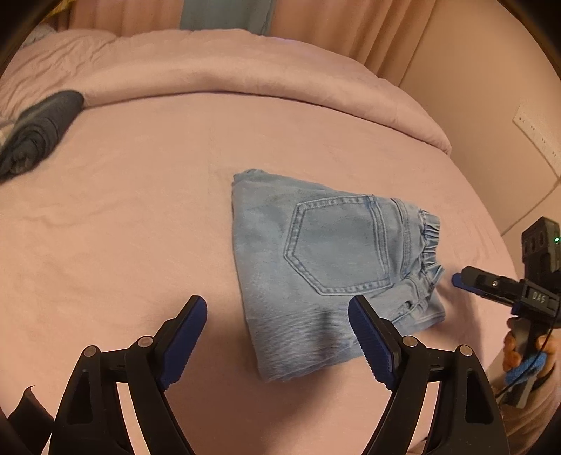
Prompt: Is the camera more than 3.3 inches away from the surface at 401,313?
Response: Yes

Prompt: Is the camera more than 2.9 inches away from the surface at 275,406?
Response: Yes

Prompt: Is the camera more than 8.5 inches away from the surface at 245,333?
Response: No

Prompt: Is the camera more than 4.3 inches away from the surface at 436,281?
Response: Yes

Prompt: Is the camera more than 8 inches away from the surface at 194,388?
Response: No

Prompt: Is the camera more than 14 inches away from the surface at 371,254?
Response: No

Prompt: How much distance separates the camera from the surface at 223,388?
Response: 5 inches

